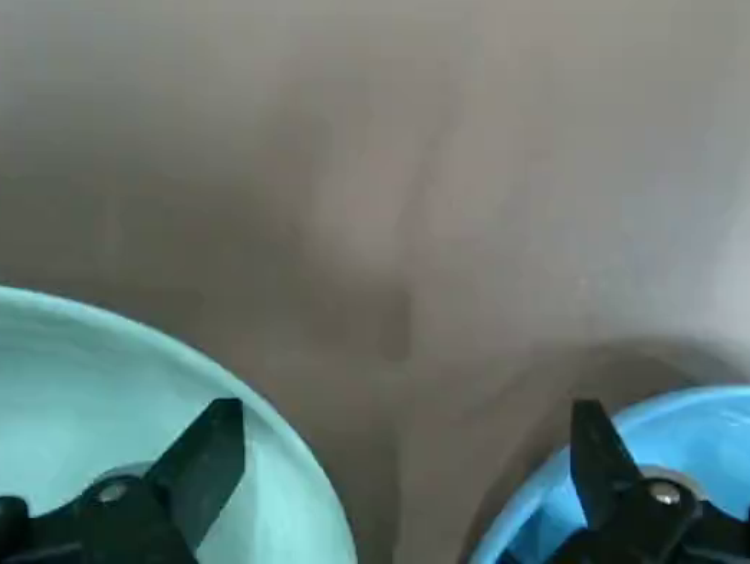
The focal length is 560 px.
Prompt: How far ahead of your fingertips is the blue plate at <727, 451>, counting only the way the gripper faces?
[1] 22 millimeters
[2] 42 millimeters
Response: [2]

Prompt: How far left or right should I steer the arm to line up with the blue plate at <727, 451>?
[1] right 112 millimeters
[2] left 112 millimeters
Response: [1]

Prompt: Checking alignment with the green plate at <109, 390>: does the arm go left or right?
[1] left
[2] right
Response: [1]

